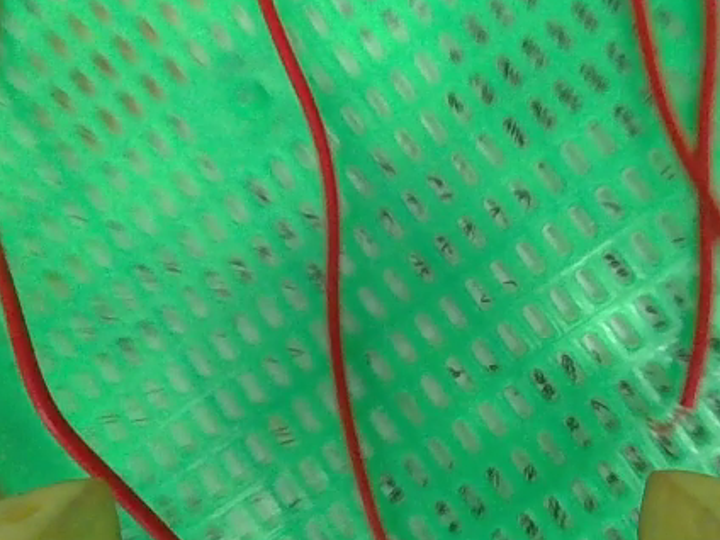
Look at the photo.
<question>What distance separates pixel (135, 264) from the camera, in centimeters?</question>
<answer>about 15.4 cm</answer>
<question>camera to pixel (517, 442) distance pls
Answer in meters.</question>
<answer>about 0.141 m</answer>
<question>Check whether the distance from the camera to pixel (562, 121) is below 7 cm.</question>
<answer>no</answer>
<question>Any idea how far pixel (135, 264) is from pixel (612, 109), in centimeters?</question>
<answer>about 11.1 cm</answer>
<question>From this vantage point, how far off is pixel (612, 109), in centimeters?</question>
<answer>about 13.7 cm</answer>
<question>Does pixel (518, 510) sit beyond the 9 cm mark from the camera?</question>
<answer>yes</answer>
